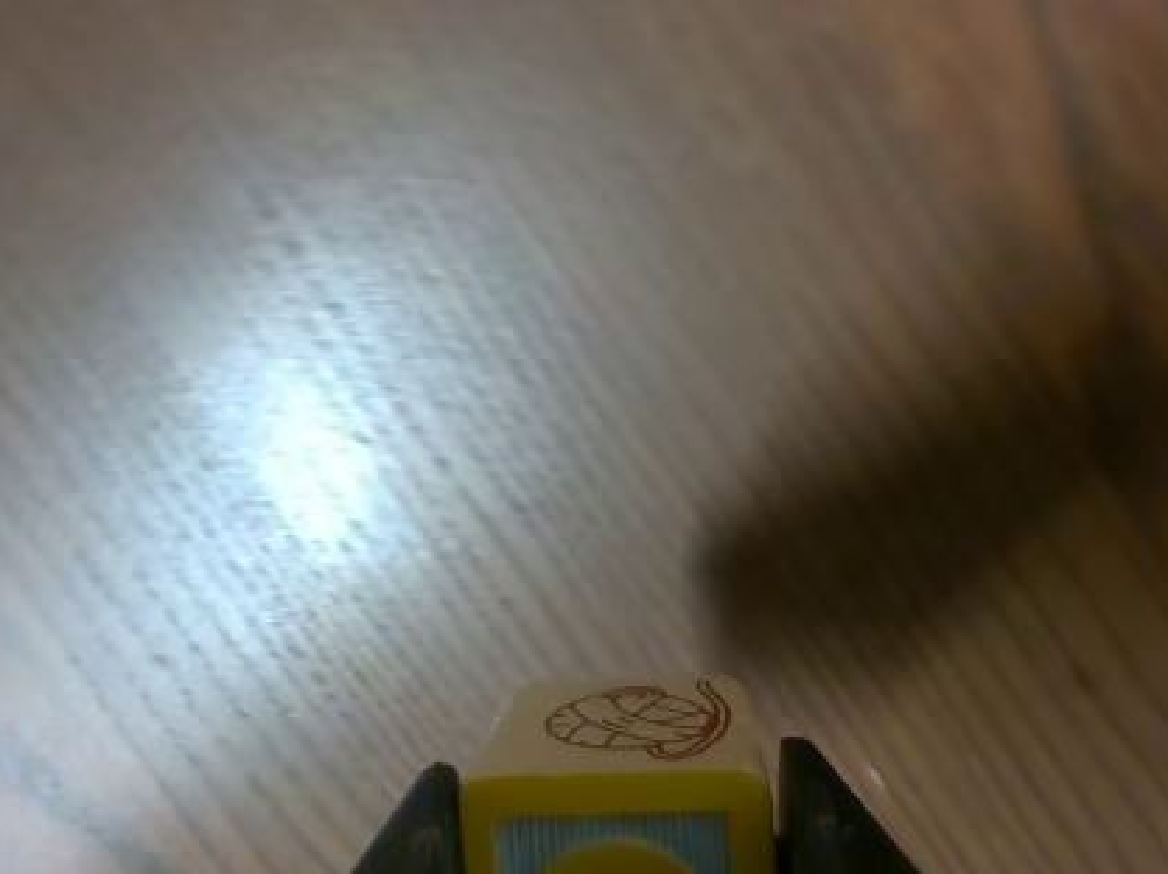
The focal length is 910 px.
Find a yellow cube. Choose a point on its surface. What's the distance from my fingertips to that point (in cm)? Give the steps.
Where the fingertips would meet: pixel (591, 833), depth: about 9.5 cm
Yellow cube: pixel (617, 788), depth: about 8.2 cm
Ahead = object depth - fingertip depth = 8.2 - 9.5 = -1.3 cm
Right of the fingertips: about 0.2 cm
Down from the fingertips: about -0.9 cm
Straight-line distance = sqrt(ahead^2 + right^2 + down^2) = sqrt((-1.3)^2 + 0.2^2 + (-0.9)^2) = 1.6 cm
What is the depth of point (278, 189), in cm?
13.5
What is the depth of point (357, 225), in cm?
13.4
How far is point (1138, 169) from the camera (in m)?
0.113
